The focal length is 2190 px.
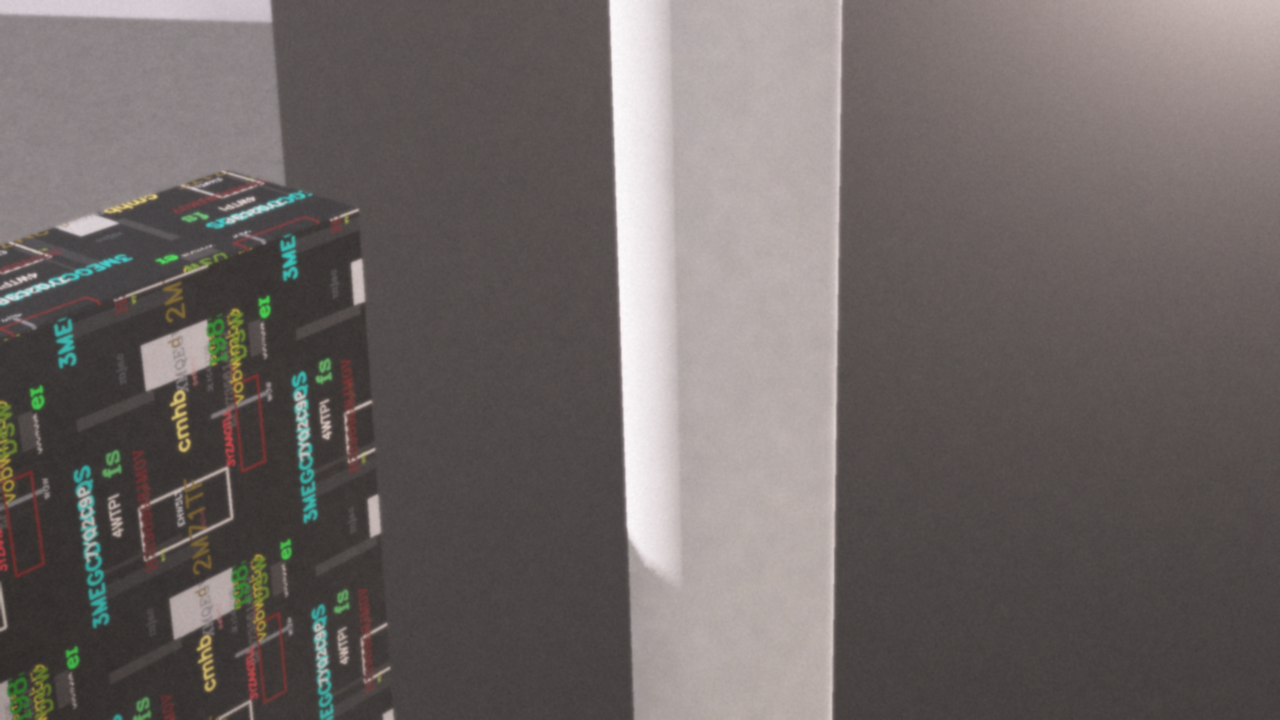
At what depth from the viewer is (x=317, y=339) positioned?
62.1 centimetres

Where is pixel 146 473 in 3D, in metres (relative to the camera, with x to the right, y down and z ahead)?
(-0.131, 0.030, 0.583)

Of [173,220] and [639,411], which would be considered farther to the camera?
[173,220]

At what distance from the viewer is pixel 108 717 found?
594mm

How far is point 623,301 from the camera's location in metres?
0.480

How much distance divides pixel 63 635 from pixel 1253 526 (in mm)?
634

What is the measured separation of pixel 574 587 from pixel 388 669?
42.7cm

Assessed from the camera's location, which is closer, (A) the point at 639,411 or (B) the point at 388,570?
(A) the point at 639,411

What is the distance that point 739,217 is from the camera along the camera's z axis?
1.484ft

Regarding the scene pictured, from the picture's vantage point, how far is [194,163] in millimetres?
4285

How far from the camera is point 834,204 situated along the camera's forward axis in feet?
1.533

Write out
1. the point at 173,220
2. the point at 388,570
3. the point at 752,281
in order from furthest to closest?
the point at 388,570
the point at 173,220
the point at 752,281

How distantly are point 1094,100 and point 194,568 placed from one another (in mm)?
511

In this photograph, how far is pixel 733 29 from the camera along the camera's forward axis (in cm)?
43.5

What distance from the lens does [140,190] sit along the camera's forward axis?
4.141 meters

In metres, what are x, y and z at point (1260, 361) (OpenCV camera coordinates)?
(0.283, 0.001, 0.998)

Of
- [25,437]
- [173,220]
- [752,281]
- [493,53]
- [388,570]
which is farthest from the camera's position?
[388,570]

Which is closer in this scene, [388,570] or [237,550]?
[237,550]

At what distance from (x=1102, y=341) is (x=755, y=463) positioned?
56.2 cm

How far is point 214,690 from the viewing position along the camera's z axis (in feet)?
2.044

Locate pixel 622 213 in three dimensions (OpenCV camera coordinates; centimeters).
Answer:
(-0.4, -3.2, 47.0)

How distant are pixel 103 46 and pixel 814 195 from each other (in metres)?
4.854

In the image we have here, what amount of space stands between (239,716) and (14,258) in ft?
0.486
